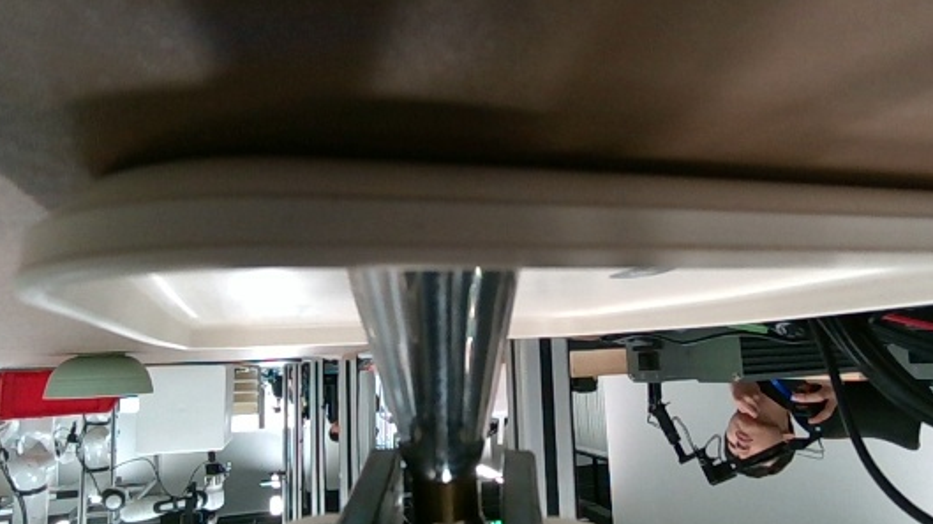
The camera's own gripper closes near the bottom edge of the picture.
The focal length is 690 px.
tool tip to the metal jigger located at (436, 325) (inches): 2.4
